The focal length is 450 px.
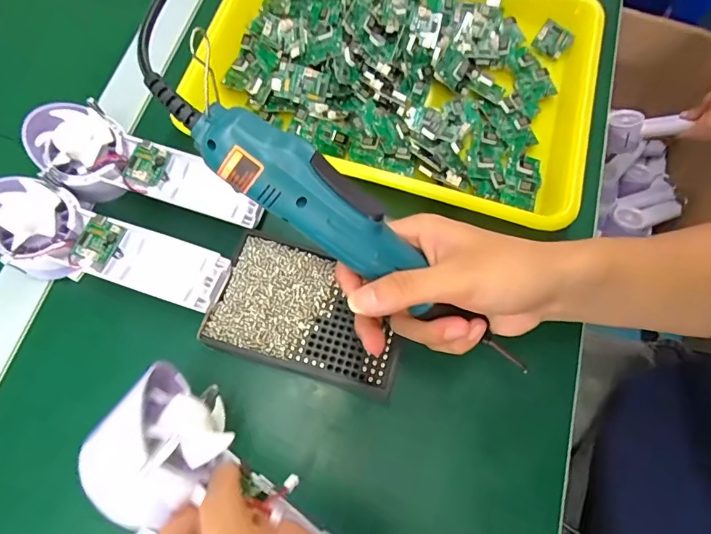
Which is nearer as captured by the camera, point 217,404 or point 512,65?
point 217,404

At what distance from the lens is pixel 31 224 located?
12.19 inches

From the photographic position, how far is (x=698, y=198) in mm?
961

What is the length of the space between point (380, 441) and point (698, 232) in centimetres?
27.8

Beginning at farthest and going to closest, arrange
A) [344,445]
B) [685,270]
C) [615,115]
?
[615,115] > [344,445] > [685,270]

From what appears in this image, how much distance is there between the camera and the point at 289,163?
228 millimetres

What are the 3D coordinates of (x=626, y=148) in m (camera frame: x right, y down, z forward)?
(0.521, -0.226, 0.865)

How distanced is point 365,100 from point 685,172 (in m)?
0.88

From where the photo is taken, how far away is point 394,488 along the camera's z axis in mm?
345

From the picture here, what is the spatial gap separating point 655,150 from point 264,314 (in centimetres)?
109.5

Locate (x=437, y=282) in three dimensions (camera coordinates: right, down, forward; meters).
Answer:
(0.044, 0.008, 0.244)

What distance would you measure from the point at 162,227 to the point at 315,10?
0.25 meters

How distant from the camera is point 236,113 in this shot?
0.748 ft

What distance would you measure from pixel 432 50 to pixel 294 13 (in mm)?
135

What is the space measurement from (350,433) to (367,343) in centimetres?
13.5

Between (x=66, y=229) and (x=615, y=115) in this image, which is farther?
(x=615, y=115)

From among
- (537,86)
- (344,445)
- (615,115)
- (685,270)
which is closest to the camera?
(685,270)

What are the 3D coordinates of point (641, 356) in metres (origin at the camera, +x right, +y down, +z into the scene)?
(0.264, 0.083, 0.416)

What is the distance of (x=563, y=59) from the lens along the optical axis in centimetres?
42.4

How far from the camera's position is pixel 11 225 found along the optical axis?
310 mm

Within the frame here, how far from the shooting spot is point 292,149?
0.747 ft

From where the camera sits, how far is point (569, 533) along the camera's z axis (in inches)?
14.58

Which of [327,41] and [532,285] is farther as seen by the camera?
[327,41]
